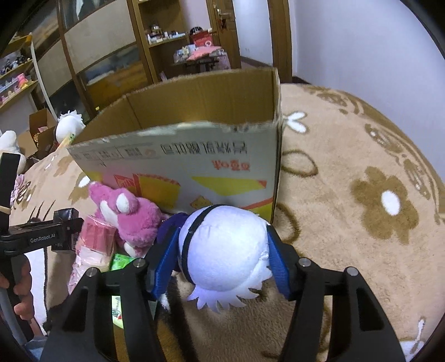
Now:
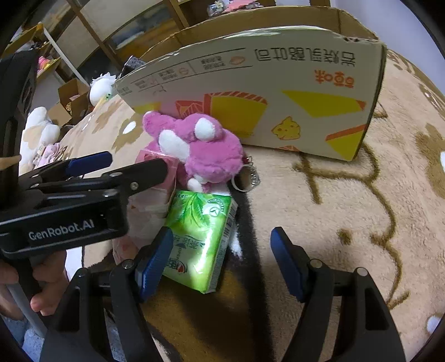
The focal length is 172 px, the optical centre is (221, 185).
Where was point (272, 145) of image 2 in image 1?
hidden
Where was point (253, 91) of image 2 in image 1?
[167, 176]
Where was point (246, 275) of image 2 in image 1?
[173, 325]
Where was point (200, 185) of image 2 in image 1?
[132, 248]
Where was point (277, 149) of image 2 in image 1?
hidden
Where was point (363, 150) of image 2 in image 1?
[283, 214]
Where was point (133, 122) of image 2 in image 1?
[87, 178]
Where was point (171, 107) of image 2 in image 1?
[111, 179]
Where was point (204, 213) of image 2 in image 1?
hidden
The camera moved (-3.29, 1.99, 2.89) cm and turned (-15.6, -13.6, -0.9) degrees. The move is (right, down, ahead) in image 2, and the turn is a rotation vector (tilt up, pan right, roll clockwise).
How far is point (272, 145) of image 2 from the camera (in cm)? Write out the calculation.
Same point in image 1: hidden, so can't triangulate
Estimated depth ≈ 15.3 cm
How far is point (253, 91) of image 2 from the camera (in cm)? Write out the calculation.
Same point in image 1: (167, 176)
Lens distortion: too large to triangulate
Estimated depth ≈ 10.4 cm
